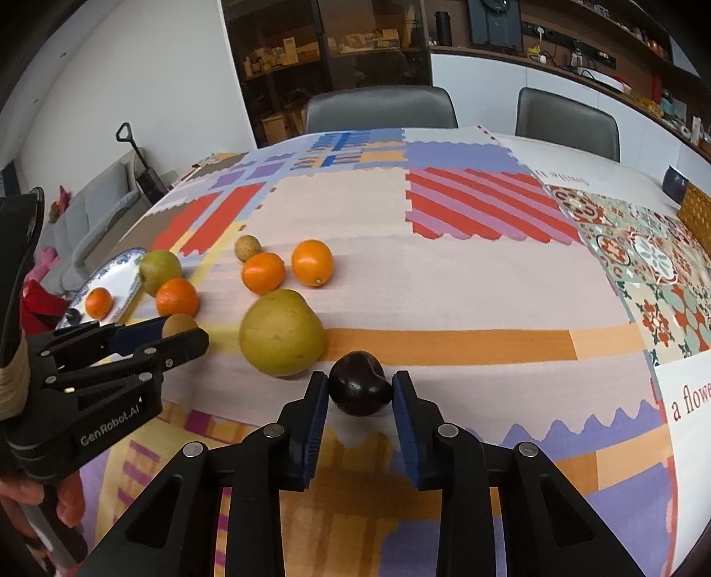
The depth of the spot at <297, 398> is 150 millimetres.
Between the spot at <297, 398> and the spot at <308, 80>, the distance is 1416 millimetres.
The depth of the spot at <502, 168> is 328 millimetres.
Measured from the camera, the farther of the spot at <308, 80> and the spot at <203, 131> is the spot at <203, 131>.
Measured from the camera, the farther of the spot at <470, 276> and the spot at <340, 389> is the spot at <470, 276>.
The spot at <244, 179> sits 417 millimetres from the camera.
